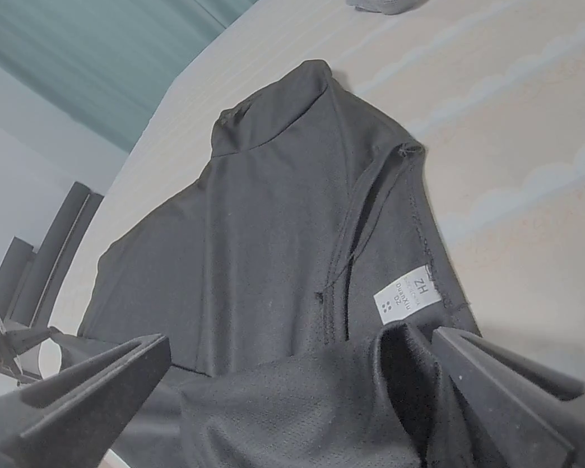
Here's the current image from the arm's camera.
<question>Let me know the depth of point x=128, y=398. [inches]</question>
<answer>2.8</answer>
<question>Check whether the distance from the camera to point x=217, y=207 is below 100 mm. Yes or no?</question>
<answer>no</answer>
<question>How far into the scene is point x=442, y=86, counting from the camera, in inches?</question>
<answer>6.7</answer>
